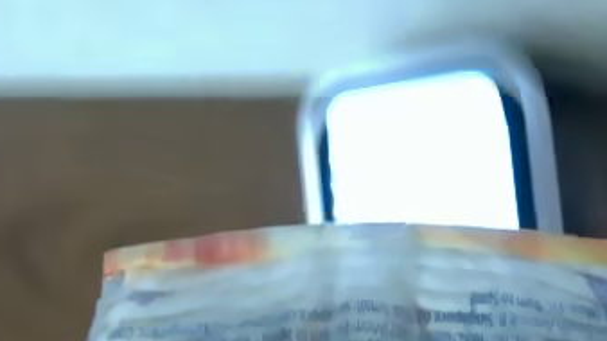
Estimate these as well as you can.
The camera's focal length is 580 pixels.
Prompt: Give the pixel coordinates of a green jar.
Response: I can't tell, because I don't see any green jar.

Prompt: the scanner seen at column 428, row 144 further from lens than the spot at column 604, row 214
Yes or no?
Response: no

